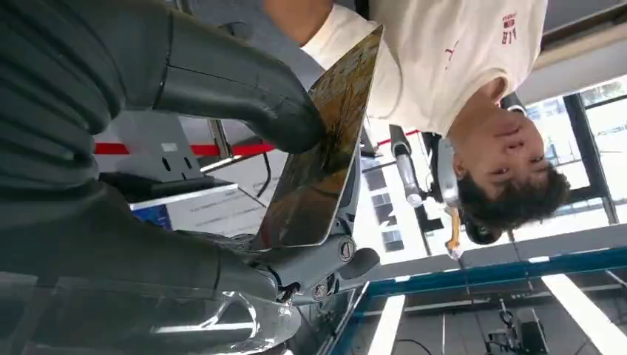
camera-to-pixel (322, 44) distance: 24.2 in
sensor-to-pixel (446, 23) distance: 24.8 in
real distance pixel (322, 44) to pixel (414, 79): 8.3 in
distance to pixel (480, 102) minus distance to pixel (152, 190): -15.7 in
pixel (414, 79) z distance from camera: 26.6 in
